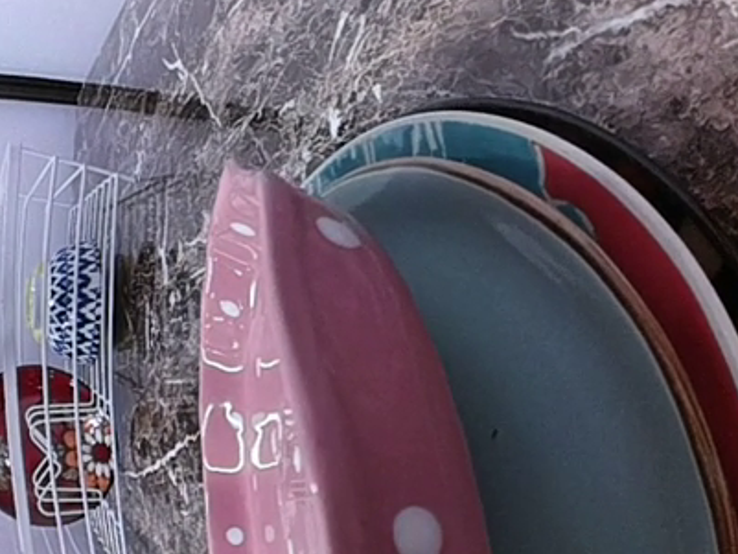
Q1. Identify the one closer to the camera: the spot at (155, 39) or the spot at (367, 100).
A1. The spot at (367, 100)

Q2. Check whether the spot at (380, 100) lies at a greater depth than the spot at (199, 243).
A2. No

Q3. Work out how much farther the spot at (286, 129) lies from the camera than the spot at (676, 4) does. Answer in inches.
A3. 6.4 inches

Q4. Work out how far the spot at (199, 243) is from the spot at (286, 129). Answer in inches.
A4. 4.8 inches

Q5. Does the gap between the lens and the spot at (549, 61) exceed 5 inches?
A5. Yes

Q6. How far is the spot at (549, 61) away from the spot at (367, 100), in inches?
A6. 3.6 inches

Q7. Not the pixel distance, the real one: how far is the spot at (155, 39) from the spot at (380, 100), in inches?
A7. 14.5 inches

